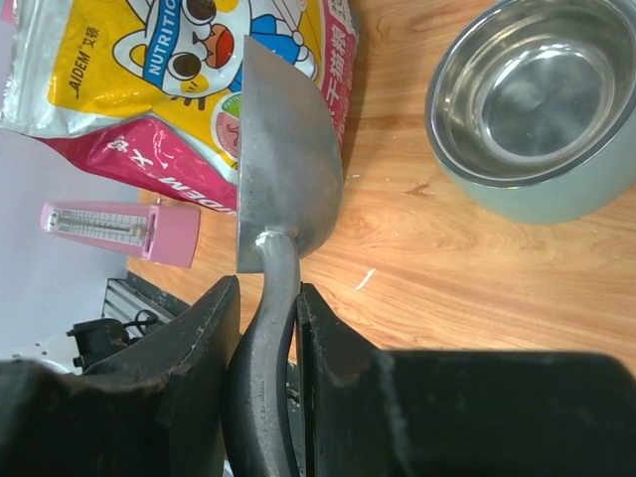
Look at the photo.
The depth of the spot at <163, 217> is 24 inches.
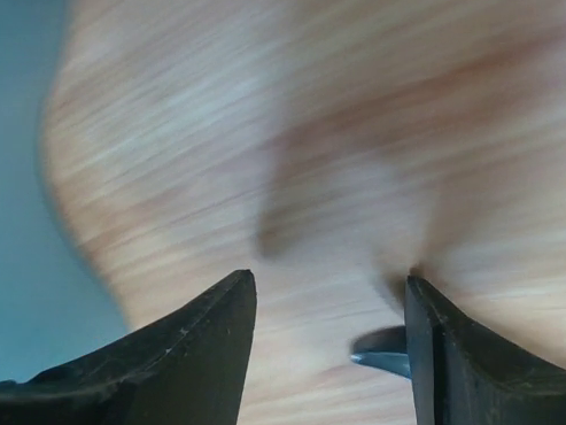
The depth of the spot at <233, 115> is 5 inches.
